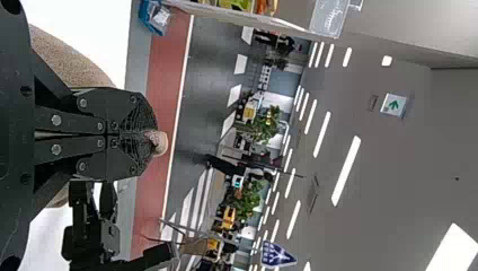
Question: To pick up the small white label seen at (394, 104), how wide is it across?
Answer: 24.8 centimetres

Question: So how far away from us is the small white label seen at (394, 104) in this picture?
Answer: 280.5 centimetres

